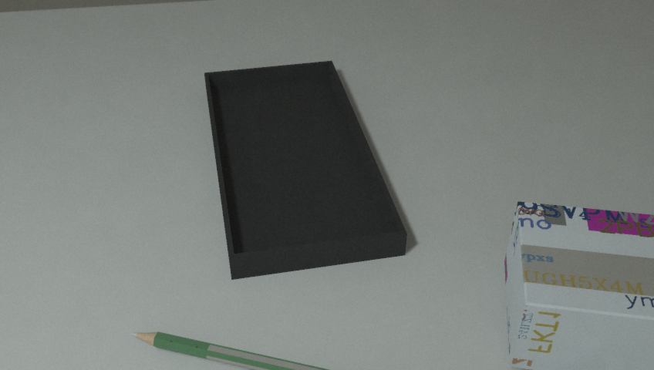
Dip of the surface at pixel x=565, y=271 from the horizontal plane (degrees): 0
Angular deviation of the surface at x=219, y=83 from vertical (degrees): 0
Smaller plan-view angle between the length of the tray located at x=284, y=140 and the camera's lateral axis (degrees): 79
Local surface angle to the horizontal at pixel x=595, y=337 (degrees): 90
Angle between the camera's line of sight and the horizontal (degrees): 38
